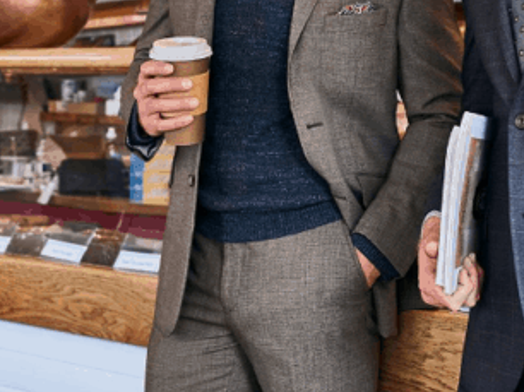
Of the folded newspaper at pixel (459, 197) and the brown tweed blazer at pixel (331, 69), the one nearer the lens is the folded newspaper.
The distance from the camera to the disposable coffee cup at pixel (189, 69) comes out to 2.08 m.
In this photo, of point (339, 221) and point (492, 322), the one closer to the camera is point (492, 322).
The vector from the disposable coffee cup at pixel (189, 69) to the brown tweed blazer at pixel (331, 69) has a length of 0.22 m.
